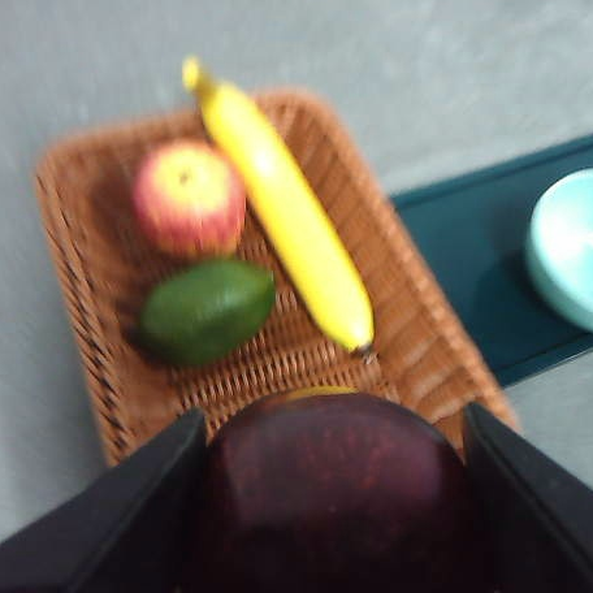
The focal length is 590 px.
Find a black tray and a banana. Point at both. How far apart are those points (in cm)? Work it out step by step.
Black tray: pixel (467, 221), depth: about 44.9 cm
Banana: pixel (315, 258), depth: about 35.8 cm
Gap across the image: about 11.7 cm
Depth gap = 44.9 - 35.8 = 9.1 cm
Total distance = sqrt(gap across the image^2 + depth gap^2) = sqrt(11.7^2 + 9.1^2) = 14.8 cm
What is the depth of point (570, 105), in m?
0.529
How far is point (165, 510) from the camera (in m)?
0.096
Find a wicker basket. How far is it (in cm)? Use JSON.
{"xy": [427, 366], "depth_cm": 34.6}
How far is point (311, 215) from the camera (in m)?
0.371
